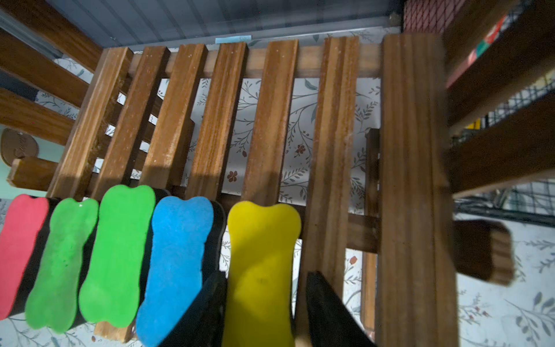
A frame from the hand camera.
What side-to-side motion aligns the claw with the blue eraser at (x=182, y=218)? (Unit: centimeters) Relative to the jaws, the side-to-side position of the blue eraser at (x=182, y=218) is 5.0 centimeters left.
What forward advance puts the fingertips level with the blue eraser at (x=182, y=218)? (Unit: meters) The approach depth from the fingertips to the blue eraser at (x=182, y=218) is about 0.025 meters.
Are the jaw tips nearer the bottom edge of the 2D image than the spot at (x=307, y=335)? No.
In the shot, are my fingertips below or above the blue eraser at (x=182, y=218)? In the shot, the fingertips are below the blue eraser at (x=182, y=218).
